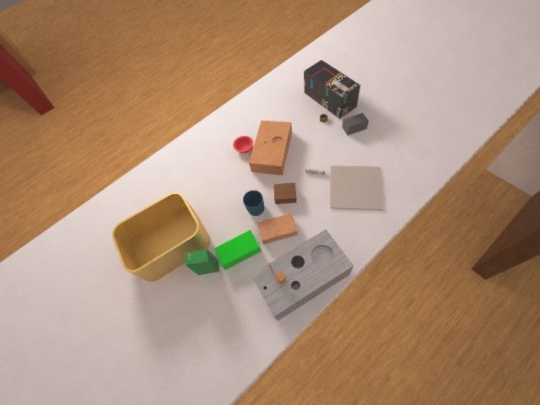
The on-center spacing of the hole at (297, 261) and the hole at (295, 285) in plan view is 4 cm.
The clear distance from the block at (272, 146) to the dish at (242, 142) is 1 cm.
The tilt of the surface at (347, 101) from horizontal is 90 degrees.
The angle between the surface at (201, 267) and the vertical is 0 degrees.
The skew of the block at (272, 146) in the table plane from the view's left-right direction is 78 degrees.
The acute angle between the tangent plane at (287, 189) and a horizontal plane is 0 degrees.
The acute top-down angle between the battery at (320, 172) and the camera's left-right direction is 12 degrees.
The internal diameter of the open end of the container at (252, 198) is 4 cm.
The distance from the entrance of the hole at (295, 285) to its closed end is 3 cm.
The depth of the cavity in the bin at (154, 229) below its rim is 7 cm.
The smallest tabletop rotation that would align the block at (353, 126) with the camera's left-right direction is 18 degrees.
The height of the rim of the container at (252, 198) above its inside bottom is 4 cm.
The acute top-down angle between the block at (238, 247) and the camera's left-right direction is 27 degrees.
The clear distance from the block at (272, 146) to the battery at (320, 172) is 5 cm.
